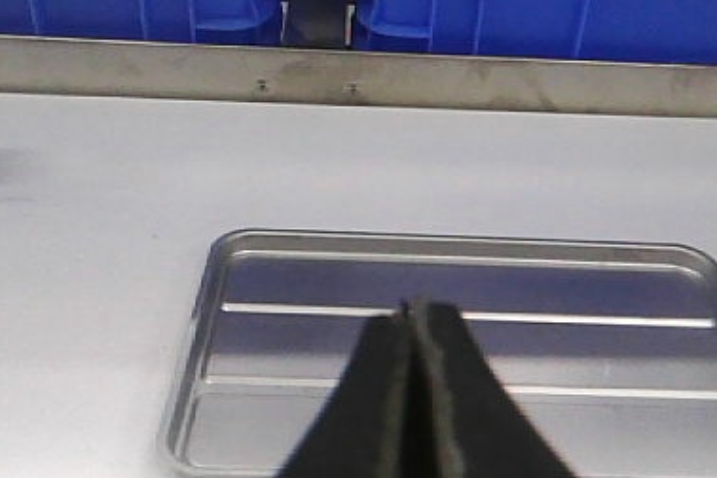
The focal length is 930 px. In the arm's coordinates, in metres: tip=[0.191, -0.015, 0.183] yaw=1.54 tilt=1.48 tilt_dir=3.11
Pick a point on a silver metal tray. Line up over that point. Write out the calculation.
Silver metal tray: at (623, 346)
Going straight down, the gripper lands: below the image
Gap right in the image ≈ 0.093 m
Gap up in the image ≈ 0.226 m
Image right, in the arm's axes = (cos(yaw), sin(yaw)) = (cos(1.54), sin(1.54)) = (0.031, 1.000)
Image up, in the arm's axes = (-sin(yaw), cos(yaw)) = (-1.000, 0.031)
Move = gap right * image right + gap up * image up = 0.093 * (0.031, 1.000) + 0.226 * (-1.000, 0.031) = (-0.223, 0.100) m
Goal = tip + move = (0.191, -0.015) + (-0.223, 0.100) = (-0.032, 0.085) m
Length of the move = sqrt((-0.223)^2 + 0.100^2) = 0.244 m
Lined up before the move (within 0.02 m)? 0.244 >= 0.02, so no
